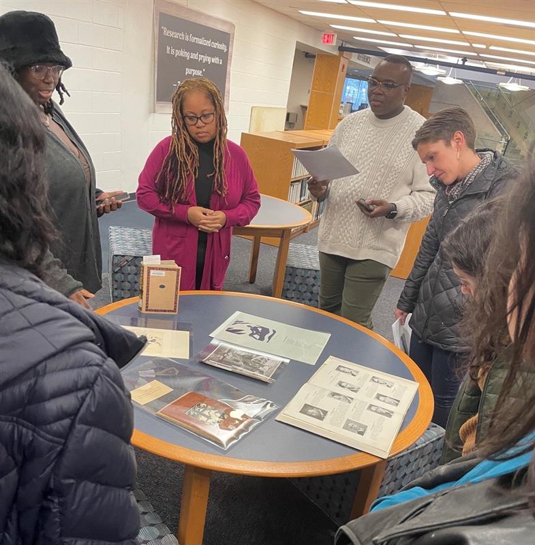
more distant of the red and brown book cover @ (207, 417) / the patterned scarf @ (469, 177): the patterned scarf
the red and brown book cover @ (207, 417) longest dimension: 0.25 metres
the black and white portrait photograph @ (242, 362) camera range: 2.39 metres
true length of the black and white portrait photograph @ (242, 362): 0.24 metres
